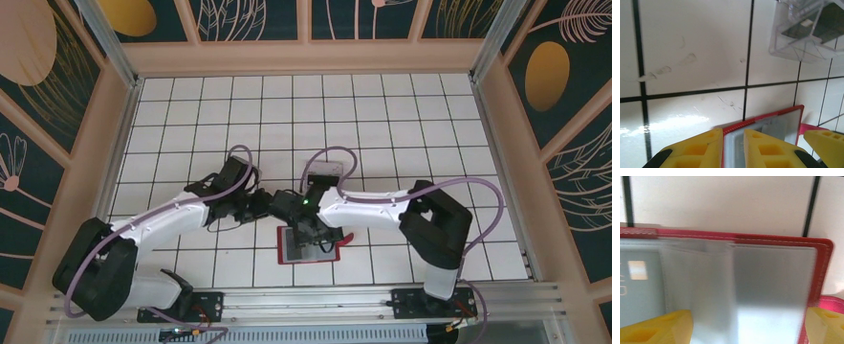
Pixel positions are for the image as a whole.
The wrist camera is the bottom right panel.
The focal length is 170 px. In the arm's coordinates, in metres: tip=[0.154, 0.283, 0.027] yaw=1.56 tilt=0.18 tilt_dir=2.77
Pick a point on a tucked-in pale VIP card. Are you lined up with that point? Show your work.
Tucked-in pale VIP card: at (634, 280)
Spot straight below the gripper: (747, 304)
Offset right in the image ~ -0.065 m
Offset up in the image ~ 0.021 m
Image right, in the arm's axes = (cos(yaw), sin(yaw)) = (cos(1.56), sin(1.56)) = (0.011, 1.000)
Image up, in the arm's axes = (-sin(yaw), cos(yaw)) = (-1.000, 0.011)
Move = offset right * image right + offset up * image up = -0.065 * (0.011, 1.000) + 0.021 * (-1.000, 0.011) = (-0.022, -0.065) m
New position = tip + move = (0.154, 0.283) + (-0.022, -0.065) = (0.132, 0.218) m
Distance to move = sqrt((-0.022)**2 + (-0.065)**2) = 0.069 m
Lined up (within 0.02 m)? 0.069 >= 0.02, so no
